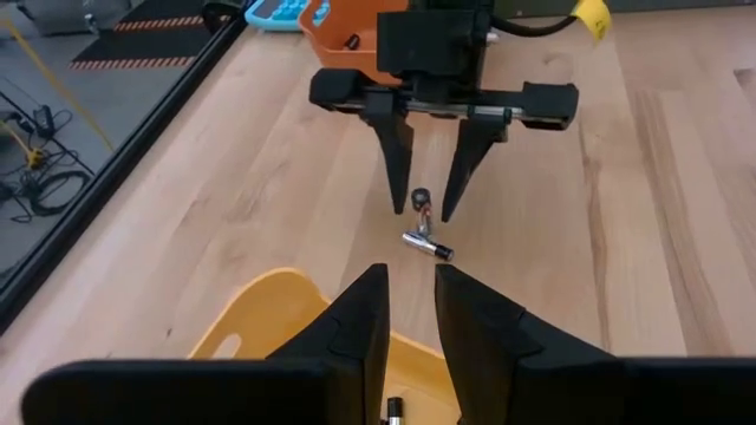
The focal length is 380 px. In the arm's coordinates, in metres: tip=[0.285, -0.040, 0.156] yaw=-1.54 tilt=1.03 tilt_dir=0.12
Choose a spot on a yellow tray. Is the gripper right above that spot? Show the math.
Yellow tray: at (279, 302)
Spot straight below the gripper: (442, 413)
Error right in the picture ≈ -0.096 m
Error up in the picture ≈ 0.058 m
Picture right, in the arm's axes = (cos(yaw), sin(yaw)) = (cos(-1.54), sin(-1.54)) = (0.031, -1.000)
Picture up, in the arm's axes = (-sin(yaw), cos(yaw)) = (1.000, 0.031)
Move = error right × picture right + error up × picture up = -0.096 × (0.031, -1.000) + 0.058 × (1.000, 0.031) = (0.055, 0.098) m
Goal = tip + move = (0.285, -0.040) + (0.055, 0.098) = (0.340, 0.058) m
Length of the move = √(0.055² + 0.098²) = 0.112 m
Lined up (within 0.02 m)? 0.112 ≥ 0.02, so no
